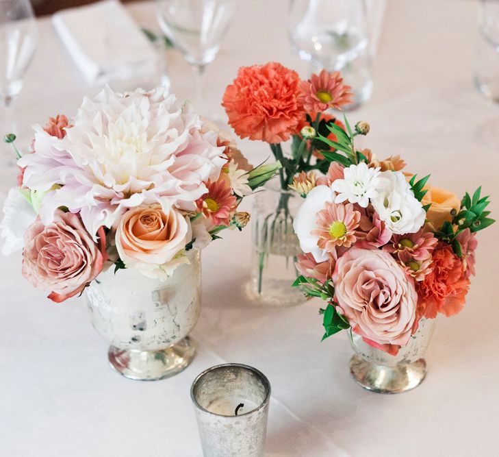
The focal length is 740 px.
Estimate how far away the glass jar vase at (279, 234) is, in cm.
83.4
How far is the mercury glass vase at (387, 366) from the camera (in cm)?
72.2
